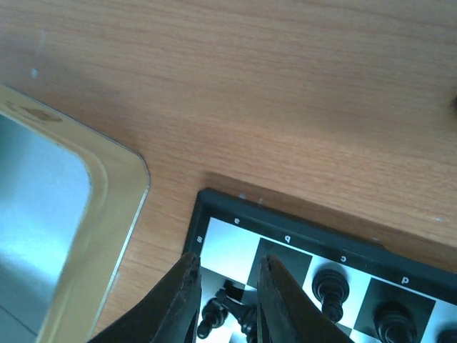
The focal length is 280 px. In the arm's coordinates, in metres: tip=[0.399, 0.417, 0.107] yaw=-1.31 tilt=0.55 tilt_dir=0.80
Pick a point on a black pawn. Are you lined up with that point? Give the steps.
Black pawn: at (330, 287)
Spot straight below the gripper: (270, 223)
Offset right in the picture ~ 0.033 m
Offset up in the picture ~ -0.030 m
Picture right, in the arm's axes = (cos(yaw), sin(yaw)) = (cos(-1.31), sin(-1.31)) = (0.258, -0.966)
Picture up, in the arm's axes = (-sin(yaw), cos(yaw)) = (0.966, 0.258)
Move = offset right * picture right + offset up * picture up = 0.033 * (0.258, -0.966) + (-0.030) * (0.966, 0.258) = (-0.020, -0.040) m
New position = tip + move = (0.399, 0.417) + (-0.020, -0.040) = (0.379, 0.377) m
Length of the move = sqrt((-0.020)**2 + (-0.040)**2) = 0.045 m
Lined up (within 0.02 m)? 0.045 >= 0.02, so no
